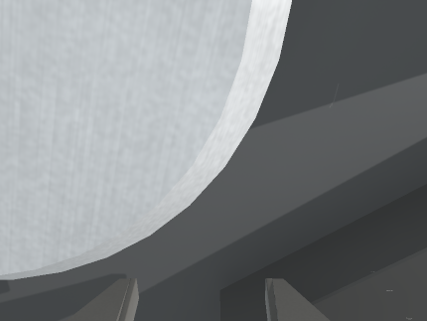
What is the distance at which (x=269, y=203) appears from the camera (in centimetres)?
17.5

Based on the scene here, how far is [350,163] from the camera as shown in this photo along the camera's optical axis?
0.544 feet

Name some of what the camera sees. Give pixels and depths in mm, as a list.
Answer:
- can (72, 79): 39 mm

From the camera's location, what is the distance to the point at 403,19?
0.464 feet

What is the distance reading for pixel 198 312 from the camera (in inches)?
7.95

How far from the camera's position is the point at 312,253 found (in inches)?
6.96

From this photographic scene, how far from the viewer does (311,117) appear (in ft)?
0.516

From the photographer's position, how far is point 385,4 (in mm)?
139

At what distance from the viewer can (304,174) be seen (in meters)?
0.168

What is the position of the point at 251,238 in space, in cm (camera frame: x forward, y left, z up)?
(18.2, -1.6, -3.3)

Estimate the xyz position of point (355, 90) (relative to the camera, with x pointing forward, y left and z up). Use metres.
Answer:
(0.153, -0.050, 0.025)
